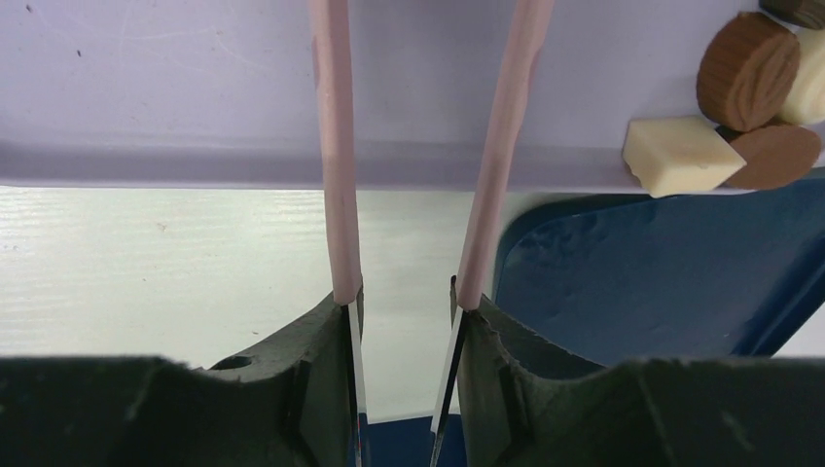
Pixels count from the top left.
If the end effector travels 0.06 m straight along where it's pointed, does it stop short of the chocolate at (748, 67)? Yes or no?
No.

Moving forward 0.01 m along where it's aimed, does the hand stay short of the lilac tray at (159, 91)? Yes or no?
Yes.

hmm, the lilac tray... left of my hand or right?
left

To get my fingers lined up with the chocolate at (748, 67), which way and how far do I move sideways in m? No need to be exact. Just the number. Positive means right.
0.10

